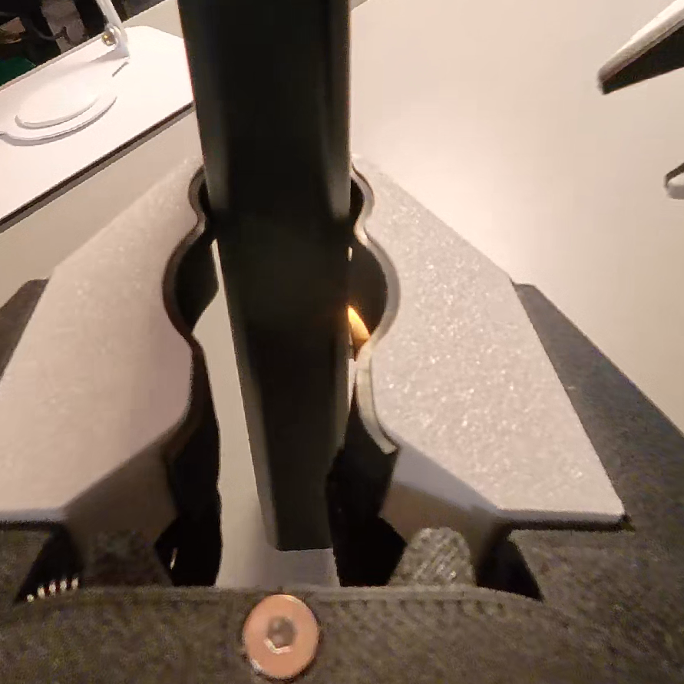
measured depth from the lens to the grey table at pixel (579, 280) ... 10.2 in.
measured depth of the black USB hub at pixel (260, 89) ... 3.2 in.
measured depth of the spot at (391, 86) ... 14.4 in.
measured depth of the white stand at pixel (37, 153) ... 14.6 in.
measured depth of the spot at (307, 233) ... 4.0 in.
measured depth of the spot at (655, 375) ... 9.1 in.
